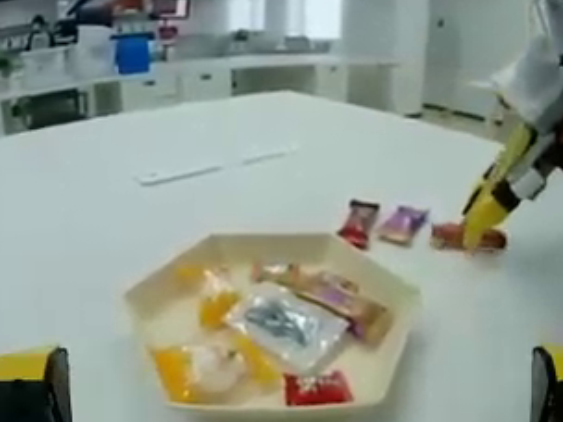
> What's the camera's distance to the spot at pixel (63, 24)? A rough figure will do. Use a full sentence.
Seen from the camera, the spot at pixel (63, 24) lies at a depth of 206in.
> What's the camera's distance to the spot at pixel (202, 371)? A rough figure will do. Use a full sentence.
Seen from the camera, the spot at pixel (202, 371) lies at a depth of 9in.
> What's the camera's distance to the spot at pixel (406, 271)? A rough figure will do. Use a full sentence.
Seen from the camera, the spot at pixel (406, 271) lies at a depth of 14in.
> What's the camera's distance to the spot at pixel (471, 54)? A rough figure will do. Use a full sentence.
Seen from the camera, the spot at pixel (471, 54) lies at a depth of 165in.
